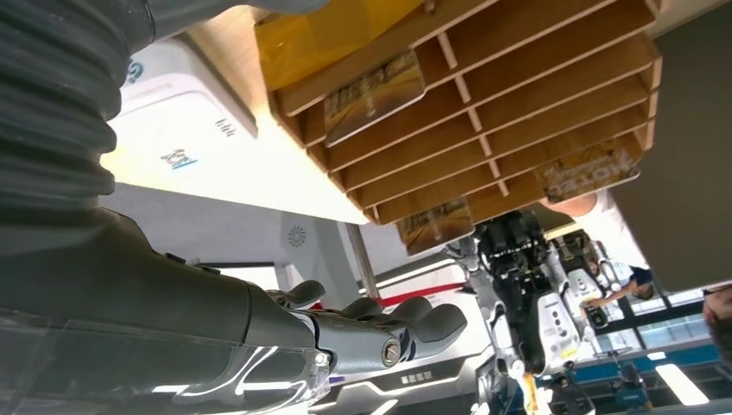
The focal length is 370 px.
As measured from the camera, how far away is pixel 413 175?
283 millimetres

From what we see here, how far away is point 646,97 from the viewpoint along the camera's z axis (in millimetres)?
236

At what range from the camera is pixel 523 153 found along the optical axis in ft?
0.920

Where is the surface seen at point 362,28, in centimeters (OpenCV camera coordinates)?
(-0.1, -10.3, 20.9)

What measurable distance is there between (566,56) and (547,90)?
27mm

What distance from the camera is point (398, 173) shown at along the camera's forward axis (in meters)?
0.287

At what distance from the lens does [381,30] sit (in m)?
0.206

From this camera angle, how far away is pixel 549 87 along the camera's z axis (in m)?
0.236

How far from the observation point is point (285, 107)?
0.229 meters

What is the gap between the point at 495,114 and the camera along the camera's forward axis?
0.246m

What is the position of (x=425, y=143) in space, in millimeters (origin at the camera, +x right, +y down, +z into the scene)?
(42, -48, 261)

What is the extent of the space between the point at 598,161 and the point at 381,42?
17.3 centimetres

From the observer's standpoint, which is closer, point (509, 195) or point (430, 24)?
point (430, 24)

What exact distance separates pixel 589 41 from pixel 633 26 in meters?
0.021

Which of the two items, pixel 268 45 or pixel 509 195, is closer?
pixel 268 45

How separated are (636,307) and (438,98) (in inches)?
341.98

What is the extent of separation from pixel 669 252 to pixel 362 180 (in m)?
0.257

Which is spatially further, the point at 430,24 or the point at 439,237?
the point at 439,237

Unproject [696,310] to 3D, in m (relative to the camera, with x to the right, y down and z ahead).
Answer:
(5.909, 1.761, 6.586)

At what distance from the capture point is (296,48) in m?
0.224

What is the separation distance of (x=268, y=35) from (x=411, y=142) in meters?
0.117
